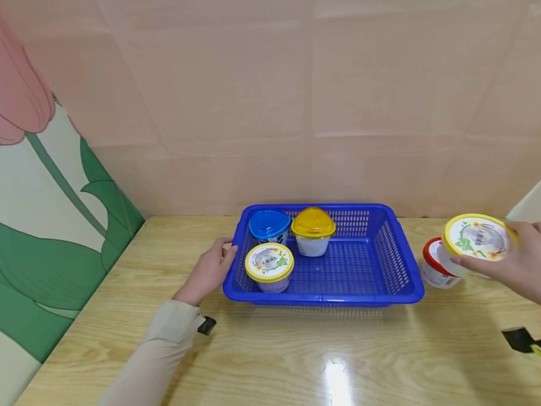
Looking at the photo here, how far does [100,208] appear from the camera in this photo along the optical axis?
25.26 inches

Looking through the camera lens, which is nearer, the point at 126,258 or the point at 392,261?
the point at 392,261

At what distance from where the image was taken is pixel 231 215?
796mm

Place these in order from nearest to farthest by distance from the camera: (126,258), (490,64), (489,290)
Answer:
(490,64)
(489,290)
(126,258)

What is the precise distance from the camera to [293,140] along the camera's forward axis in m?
0.569

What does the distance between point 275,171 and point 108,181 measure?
40.5cm

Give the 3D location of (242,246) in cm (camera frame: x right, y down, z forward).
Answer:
(-5.8, 10.1, 56.3)

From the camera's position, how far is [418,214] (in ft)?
2.319

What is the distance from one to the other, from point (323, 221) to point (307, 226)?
3.6 cm

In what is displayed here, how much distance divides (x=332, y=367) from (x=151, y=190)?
616mm

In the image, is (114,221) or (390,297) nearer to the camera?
(390,297)

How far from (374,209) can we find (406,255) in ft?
0.507

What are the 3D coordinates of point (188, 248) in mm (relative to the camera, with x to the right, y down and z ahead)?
(-210, 131, 704)

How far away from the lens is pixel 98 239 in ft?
2.078

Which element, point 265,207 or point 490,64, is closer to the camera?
point 490,64

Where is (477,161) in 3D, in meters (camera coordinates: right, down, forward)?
(0.462, -0.103, 0.573)

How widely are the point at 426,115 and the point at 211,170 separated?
480mm

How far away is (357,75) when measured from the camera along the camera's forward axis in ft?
1.497

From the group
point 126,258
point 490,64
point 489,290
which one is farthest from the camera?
point 126,258

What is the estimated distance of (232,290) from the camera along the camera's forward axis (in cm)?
47.2

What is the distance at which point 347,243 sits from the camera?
655 mm

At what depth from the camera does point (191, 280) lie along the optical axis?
457 mm

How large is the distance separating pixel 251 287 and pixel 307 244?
6.34 inches
